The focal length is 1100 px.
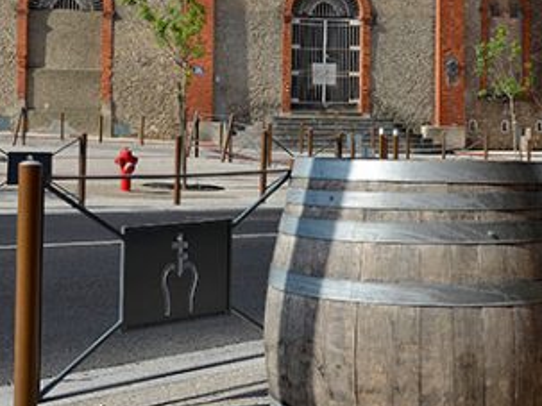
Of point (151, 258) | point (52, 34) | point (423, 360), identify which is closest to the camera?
point (423, 360)

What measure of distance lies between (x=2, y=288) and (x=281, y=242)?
479 cm

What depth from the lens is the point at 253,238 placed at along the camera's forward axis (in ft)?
36.7

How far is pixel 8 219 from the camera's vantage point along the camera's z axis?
12439 millimetres

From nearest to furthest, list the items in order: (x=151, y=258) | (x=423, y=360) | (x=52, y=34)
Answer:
(x=423, y=360)
(x=151, y=258)
(x=52, y=34)

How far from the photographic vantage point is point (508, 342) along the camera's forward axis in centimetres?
310

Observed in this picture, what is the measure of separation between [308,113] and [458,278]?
2904 cm

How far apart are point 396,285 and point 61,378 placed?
7.04ft

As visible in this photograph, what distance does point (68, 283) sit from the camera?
8095mm

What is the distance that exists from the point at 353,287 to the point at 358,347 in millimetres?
166

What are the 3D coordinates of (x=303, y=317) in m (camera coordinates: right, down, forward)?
(0.09, 0.32, 3.22)

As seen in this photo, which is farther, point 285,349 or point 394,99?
point 394,99

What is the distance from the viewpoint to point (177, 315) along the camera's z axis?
16.5ft

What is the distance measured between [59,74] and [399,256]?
29.0m

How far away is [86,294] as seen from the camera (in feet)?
25.3

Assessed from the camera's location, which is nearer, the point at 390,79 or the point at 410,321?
the point at 410,321

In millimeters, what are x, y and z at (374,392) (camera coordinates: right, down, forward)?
(281, 514, 3103)

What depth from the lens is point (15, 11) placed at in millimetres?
30757

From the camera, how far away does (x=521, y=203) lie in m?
3.21

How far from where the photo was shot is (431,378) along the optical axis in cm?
308

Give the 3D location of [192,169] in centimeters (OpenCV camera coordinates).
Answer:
(-161, -70, 2246)

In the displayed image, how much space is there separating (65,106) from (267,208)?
1701 centimetres

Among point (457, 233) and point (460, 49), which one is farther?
point (460, 49)
